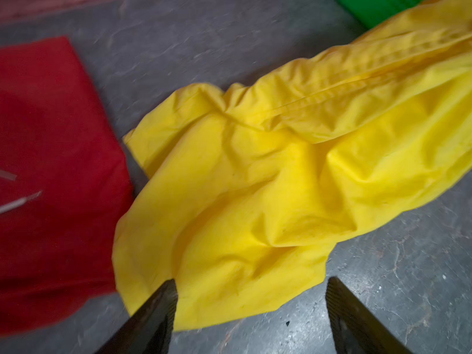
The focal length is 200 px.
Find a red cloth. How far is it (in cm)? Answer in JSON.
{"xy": [42, 133], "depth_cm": 23.5}
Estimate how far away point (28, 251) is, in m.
0.189
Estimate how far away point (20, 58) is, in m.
0.243
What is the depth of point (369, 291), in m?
0.263
